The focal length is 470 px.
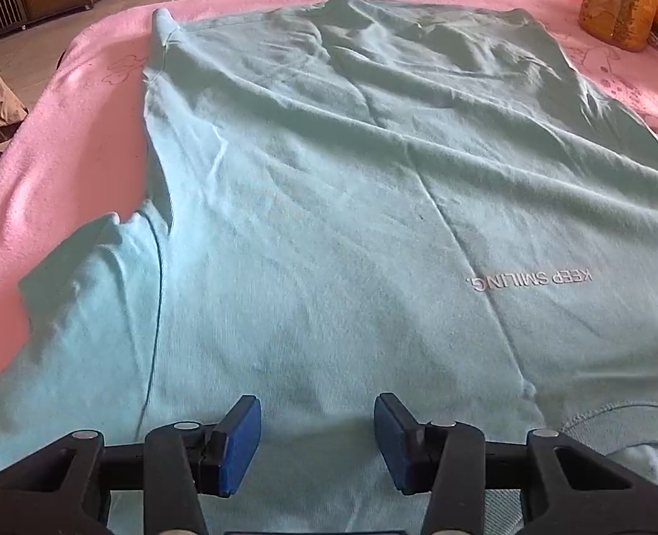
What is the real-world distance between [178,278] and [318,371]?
0.077 m

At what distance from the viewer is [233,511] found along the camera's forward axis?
140 mm

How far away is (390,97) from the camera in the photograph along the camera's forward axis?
30.4cm

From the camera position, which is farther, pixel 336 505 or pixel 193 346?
pixel 193 346

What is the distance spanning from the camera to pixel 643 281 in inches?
7.92

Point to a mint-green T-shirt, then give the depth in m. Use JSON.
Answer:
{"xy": [377, 203], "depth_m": 0.235}

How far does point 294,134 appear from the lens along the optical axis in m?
0.275

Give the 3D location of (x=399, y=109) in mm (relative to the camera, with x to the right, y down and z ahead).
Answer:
(46, -103, 292)

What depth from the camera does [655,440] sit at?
148mm

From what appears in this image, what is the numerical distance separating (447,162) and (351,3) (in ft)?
0.810

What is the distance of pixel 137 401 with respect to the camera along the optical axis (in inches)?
6.33

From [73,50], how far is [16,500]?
1.640 feet

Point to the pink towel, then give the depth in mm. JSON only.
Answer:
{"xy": [74, 153], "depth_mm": 282}

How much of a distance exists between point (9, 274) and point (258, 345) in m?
0.153

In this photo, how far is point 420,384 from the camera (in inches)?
6.73

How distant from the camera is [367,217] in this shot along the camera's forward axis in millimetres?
228

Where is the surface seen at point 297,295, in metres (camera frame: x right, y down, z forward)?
(-0.013, 0.012, 0.197)

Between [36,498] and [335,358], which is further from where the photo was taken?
[335,358]

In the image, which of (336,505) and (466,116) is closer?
(336,505)
